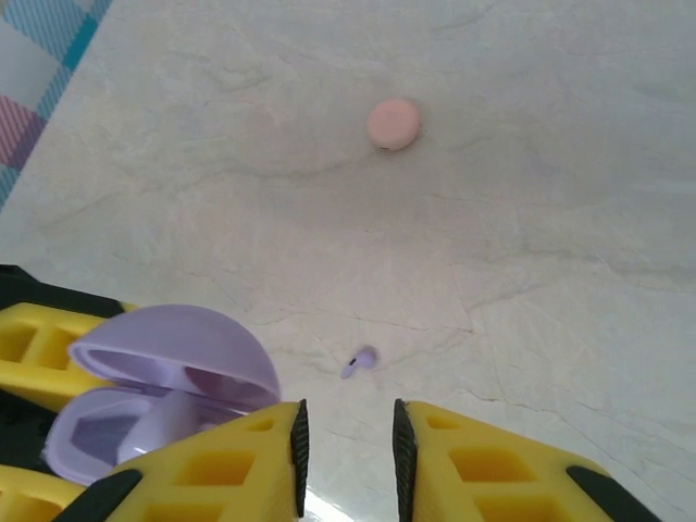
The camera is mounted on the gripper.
Which direction, right or left in the image, do you nudge the lilac earbud at pixel (x=365, y=358) to move it nearer the lid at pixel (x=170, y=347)? Format: JSON
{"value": "left"}
If something is placed just left of the lid in the picture, is it on the side of the lid that faces the lilac earbud at pixel (x=365, y=358)? Format: JSON
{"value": "no"}
Would moving the gripper right in the camera's view bring it closer to the pink round disc? Format: JSON
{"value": "yes"}
If this photo were mirrored horizontally, on which side of the gripper would the pink round disc appear, left or right? Format: JSON
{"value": "left"}
